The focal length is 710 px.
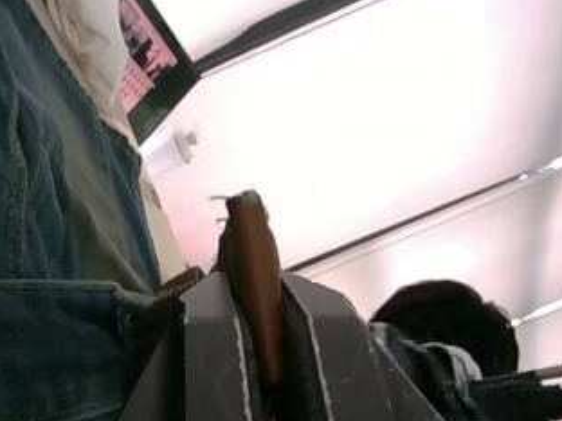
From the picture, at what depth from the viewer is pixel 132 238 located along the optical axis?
479 millimetres

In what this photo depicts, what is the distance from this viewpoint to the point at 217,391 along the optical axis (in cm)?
6.7

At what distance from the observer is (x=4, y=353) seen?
19.9cm

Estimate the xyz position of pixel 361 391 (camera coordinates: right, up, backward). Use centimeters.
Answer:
(0.8, -1.8, -7.0)

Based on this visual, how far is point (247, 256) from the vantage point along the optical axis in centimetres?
8.9

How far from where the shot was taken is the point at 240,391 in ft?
0.223

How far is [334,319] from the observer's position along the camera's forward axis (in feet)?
0.262

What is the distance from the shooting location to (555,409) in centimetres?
23.3

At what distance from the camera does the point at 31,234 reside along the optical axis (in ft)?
0.904

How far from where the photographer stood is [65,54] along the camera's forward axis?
0.535 m
